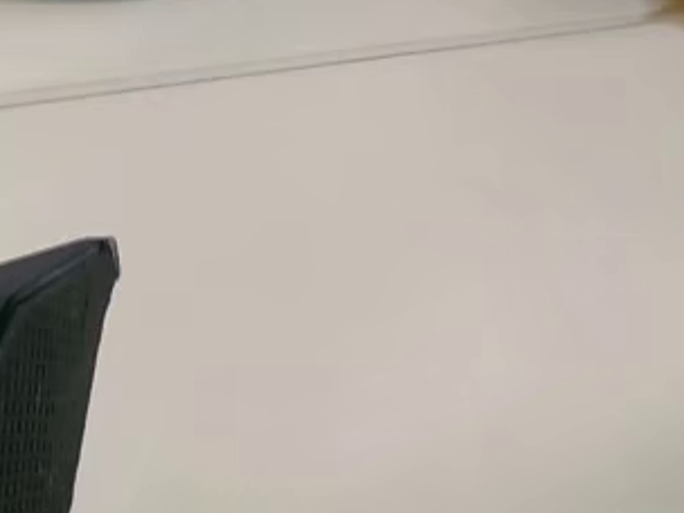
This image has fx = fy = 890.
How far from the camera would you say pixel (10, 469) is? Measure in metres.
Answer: 0.072 metres
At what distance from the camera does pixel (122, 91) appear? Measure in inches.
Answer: 12.3 inches
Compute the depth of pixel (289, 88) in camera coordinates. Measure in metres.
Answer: 0.318 metres
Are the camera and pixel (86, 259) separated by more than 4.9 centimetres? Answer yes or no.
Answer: Yes
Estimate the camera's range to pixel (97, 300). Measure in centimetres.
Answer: 9.8 centimetres
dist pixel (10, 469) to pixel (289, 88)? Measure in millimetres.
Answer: 258 millimetres
